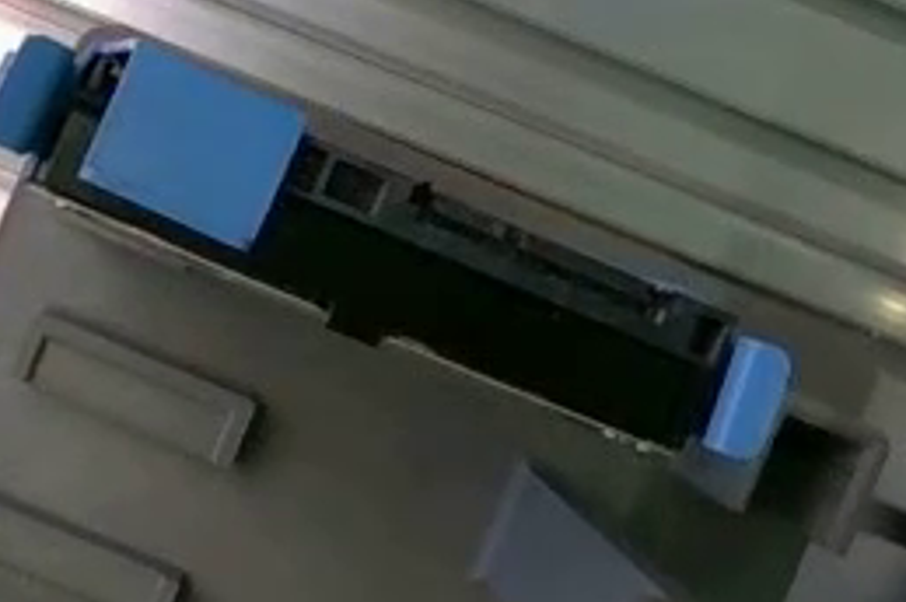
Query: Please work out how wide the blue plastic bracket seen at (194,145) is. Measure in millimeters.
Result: 26
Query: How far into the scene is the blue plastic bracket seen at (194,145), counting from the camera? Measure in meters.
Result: 0.186
